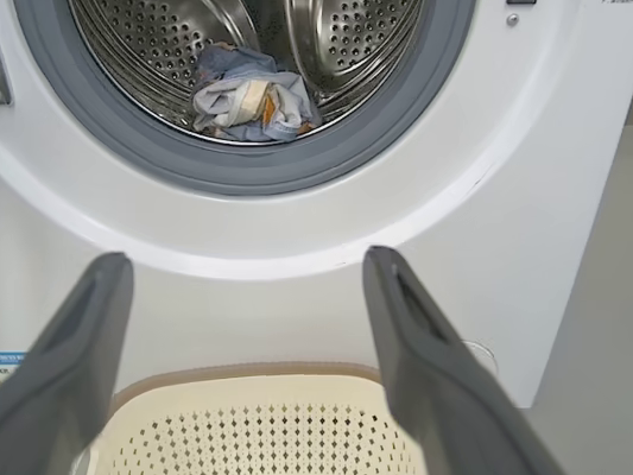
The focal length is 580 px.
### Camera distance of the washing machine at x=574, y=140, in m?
approx. 0.442 m

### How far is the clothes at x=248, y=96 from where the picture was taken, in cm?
approx. 50.1 cm

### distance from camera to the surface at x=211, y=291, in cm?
approx. 50.7 cm

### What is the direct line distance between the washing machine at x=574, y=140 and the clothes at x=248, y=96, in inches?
approx. 10.4 in

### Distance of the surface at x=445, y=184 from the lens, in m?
approx. 0.475 m

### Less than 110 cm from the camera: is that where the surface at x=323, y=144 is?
yes

